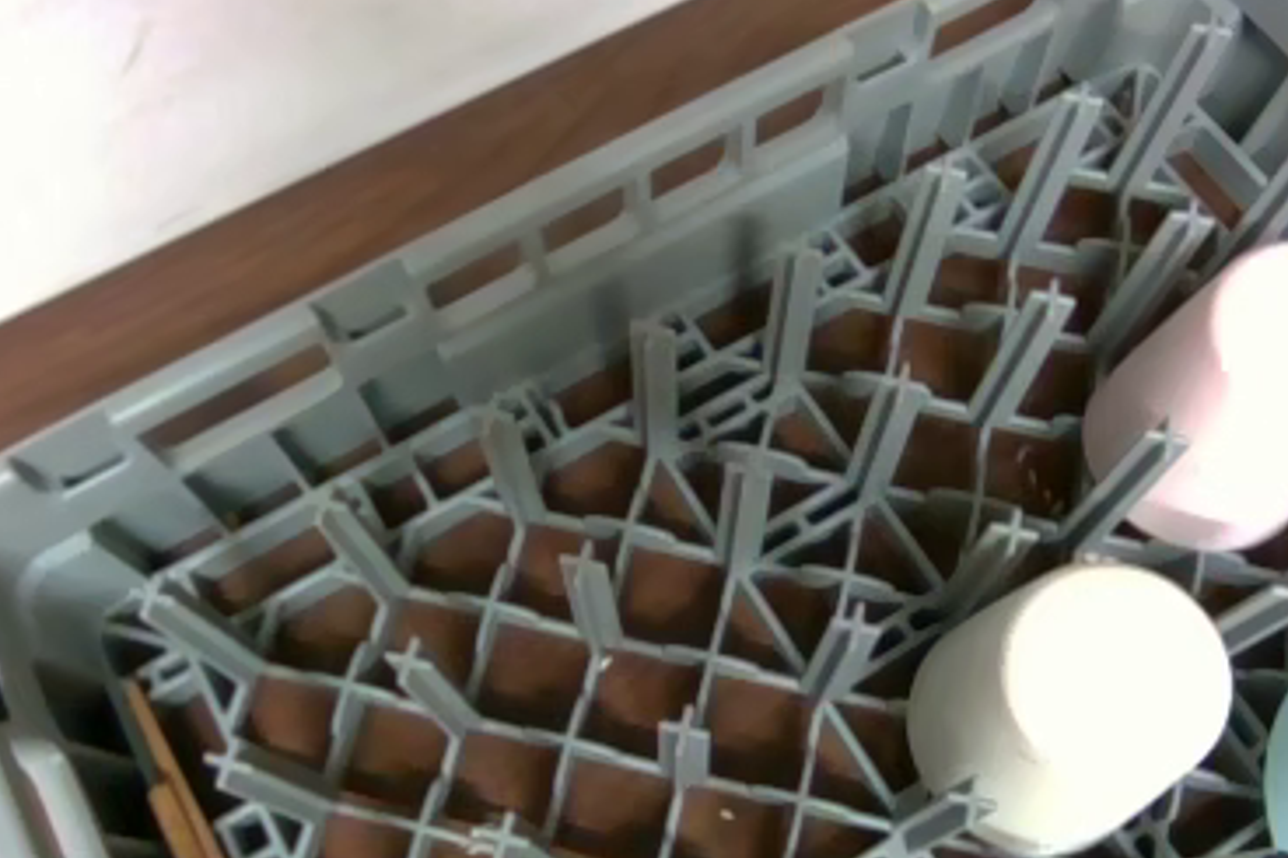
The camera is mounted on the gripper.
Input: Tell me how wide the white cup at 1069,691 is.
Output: 7.2 cm.
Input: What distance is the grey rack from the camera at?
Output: 39.9 cm.
